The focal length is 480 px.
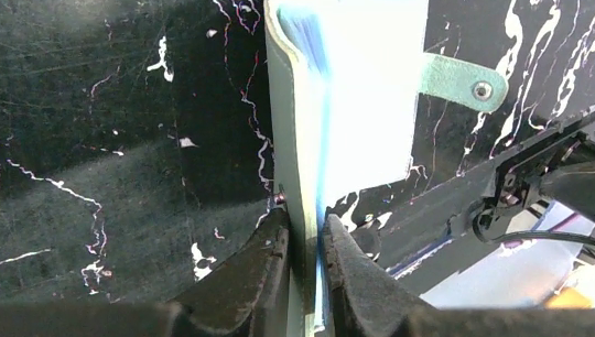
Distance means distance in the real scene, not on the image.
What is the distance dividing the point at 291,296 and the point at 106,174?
0.268 ft

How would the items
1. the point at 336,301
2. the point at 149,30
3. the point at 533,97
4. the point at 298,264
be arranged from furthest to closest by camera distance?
the point at 533,97
the point at 149,30
the point at 298,264
the point at 336,301

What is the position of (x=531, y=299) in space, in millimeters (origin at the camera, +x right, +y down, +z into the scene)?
(333, 185, 666)

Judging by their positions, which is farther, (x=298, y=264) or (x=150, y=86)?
(x=150, y=86)

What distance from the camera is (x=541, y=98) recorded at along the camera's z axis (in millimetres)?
354

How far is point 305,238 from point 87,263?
10.6 centimetres

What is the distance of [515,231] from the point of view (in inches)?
17.65

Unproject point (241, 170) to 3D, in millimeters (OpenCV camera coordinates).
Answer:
(-24, 1, 207)

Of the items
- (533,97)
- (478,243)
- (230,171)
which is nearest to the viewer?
(230,171)

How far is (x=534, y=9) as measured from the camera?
0.284 meters

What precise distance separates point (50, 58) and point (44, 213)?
2.15 inches

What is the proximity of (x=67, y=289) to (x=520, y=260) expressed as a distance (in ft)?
1.605

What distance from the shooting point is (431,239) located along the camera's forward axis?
0.361 meters

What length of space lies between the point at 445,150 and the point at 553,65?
115mm

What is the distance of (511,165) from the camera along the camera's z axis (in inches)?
14.60

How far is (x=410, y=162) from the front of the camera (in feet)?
0.942

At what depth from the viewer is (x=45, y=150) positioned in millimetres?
153

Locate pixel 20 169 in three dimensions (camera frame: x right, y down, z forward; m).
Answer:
(-0.087, 0.000, 0.151)

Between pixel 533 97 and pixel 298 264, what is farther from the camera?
pixel 533 97

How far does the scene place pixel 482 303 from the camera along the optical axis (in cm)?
52.8

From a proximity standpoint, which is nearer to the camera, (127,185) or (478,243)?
(127,185)

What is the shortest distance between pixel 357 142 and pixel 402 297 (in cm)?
14.2

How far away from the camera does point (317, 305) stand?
0.135 meters
